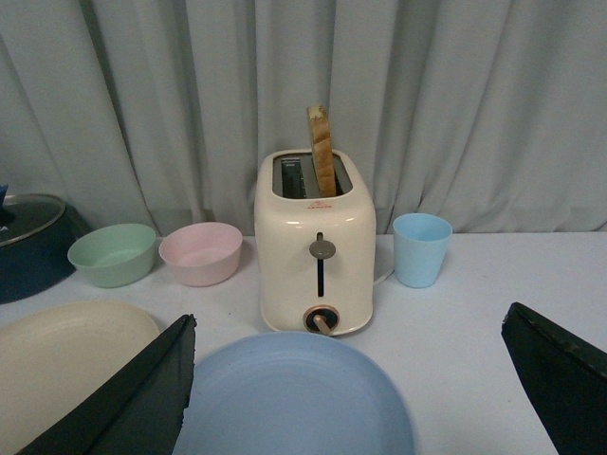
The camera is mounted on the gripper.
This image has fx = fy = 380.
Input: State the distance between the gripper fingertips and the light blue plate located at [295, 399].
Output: 29.6 centimetres
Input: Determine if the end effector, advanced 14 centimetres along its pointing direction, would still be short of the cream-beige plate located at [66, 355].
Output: yes
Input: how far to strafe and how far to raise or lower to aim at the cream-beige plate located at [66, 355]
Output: left: 27.3 centimetres, down: 25.8 centimetres
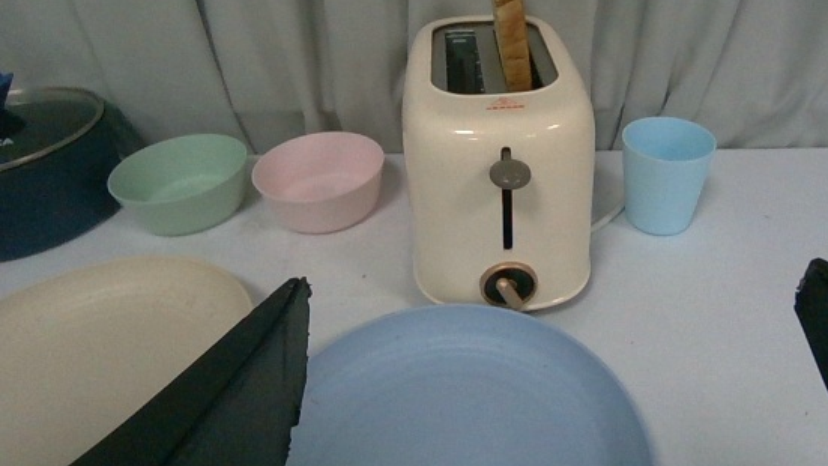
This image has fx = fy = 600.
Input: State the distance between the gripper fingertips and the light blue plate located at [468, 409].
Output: 29.7 centimetres
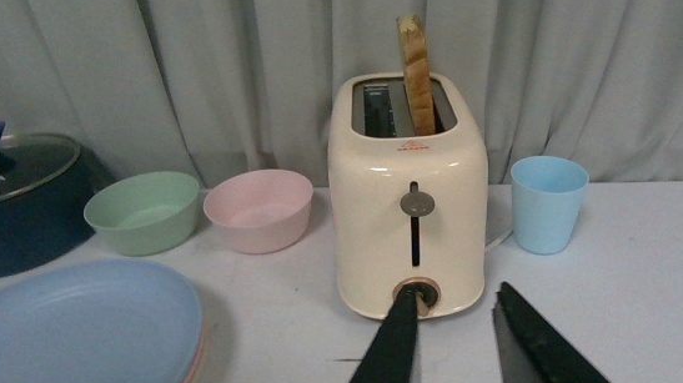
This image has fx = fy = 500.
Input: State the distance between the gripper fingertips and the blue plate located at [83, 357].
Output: 42.0 centimetres
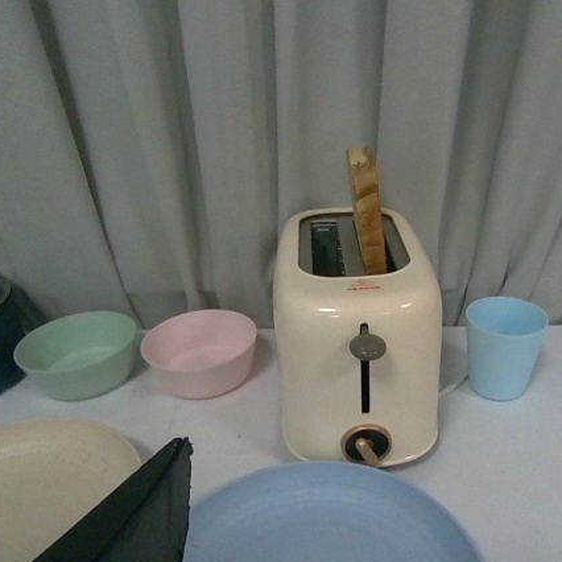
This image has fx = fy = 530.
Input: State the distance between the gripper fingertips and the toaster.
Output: 26.7 centimetres
